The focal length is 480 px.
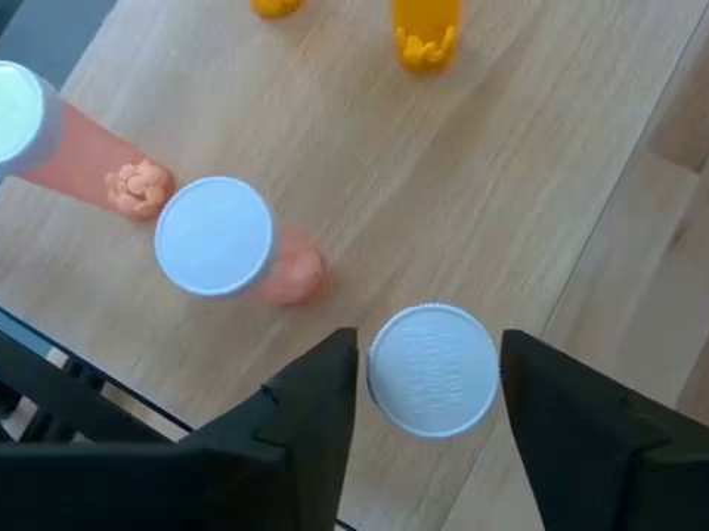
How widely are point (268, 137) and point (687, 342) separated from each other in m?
0.265

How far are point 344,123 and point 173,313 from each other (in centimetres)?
8.8

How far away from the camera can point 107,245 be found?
17.5 centimetres

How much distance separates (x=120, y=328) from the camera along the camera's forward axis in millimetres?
170

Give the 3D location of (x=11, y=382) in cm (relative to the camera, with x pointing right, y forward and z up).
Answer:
(-9.3, 13.7, -3.2)

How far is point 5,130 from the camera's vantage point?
0.117m

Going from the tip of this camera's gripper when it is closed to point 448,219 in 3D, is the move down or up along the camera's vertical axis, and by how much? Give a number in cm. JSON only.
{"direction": "up", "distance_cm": 3.5}

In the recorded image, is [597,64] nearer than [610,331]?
Yes

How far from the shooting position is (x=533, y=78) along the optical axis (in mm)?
158

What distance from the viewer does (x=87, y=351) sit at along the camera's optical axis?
0.562 feet

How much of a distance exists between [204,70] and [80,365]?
0.113m

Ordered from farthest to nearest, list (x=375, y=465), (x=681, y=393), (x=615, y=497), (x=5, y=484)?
(x=681, y=393), (x=375, y=465), (x=615, y=497), (x=5, y=484)

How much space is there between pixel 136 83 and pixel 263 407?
0.158 metres

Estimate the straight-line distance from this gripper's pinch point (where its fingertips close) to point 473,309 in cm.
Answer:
4.8

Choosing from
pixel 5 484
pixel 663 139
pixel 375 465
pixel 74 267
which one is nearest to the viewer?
pixel 5 484

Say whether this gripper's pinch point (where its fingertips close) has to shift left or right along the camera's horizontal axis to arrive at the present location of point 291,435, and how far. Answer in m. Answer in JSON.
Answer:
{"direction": "left", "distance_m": 0.027}

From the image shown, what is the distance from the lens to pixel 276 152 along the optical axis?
169 mm

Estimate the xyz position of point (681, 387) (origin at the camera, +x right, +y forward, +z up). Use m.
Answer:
(0.194, 0.266, -0.072)

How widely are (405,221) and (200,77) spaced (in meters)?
0.092

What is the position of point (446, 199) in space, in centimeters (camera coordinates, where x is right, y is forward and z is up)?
(3.1, 15.8, 2.2)

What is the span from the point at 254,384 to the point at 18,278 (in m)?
0.095

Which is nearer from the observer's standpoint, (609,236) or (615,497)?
(615,497)

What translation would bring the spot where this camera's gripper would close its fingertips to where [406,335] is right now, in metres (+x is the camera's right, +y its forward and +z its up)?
(-0.009, -0.014, 0.006)

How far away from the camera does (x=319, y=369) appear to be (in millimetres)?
82

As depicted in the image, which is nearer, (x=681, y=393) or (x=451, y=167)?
(x=451, y=167)

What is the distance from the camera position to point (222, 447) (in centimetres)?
5.8

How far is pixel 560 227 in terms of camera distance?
0.494 ft
